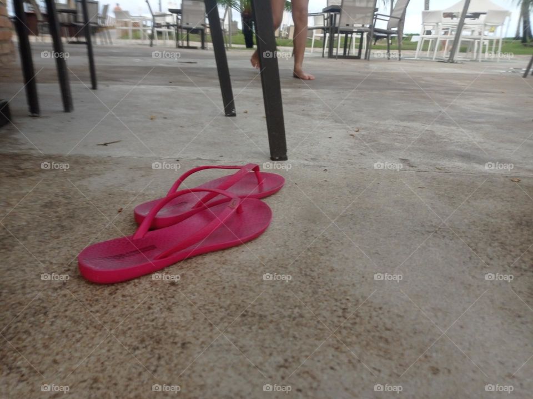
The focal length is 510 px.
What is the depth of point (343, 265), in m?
0.523
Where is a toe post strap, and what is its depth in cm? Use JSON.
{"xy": [205, 230], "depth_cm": 52.6}
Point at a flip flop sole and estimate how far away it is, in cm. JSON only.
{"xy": [161, 240], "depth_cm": 54.4}
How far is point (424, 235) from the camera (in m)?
0.585
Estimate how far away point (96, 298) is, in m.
0.463
